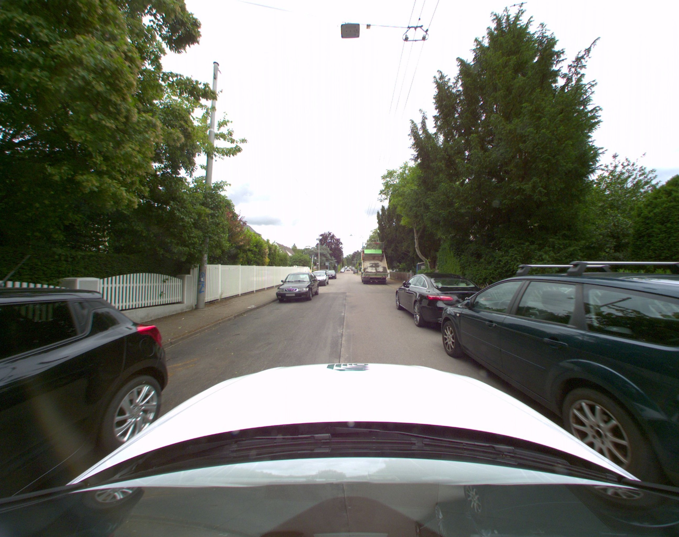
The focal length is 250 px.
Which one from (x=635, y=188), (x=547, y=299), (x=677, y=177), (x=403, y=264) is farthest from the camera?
(x=403, y=264)

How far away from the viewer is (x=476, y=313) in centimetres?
372

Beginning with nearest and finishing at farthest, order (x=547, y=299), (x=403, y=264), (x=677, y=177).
(x=547, y=299)
(x=677, y=177)
(x=403, y=264)

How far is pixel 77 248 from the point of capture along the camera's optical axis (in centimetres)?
735

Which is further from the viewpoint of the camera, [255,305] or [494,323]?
[255,305]

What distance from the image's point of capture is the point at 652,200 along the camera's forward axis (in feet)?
24.2

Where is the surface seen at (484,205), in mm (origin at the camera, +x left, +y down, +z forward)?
(-5922, -2568, 10734)

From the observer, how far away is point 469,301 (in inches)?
152

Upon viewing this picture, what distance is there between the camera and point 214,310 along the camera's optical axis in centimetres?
923

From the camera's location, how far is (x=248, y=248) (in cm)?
1449

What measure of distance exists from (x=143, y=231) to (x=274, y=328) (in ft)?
16.1

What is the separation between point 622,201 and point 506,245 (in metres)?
4.37

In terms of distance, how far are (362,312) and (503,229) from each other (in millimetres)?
6710

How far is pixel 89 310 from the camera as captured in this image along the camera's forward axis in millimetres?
2123

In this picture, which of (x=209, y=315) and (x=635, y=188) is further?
(x=635, y=188)

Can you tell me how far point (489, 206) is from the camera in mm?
10212

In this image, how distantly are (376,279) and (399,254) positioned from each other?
5270 mm

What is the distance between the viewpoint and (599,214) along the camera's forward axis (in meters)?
9.98

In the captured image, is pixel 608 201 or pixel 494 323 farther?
pixel 608 201

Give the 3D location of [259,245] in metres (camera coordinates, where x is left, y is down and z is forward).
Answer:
(5.37, -1.35, 16.10)

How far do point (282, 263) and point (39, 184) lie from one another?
19.9 meters

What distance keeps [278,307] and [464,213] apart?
8.78m

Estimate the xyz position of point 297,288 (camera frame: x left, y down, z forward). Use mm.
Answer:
(2257, 1010, 12256)
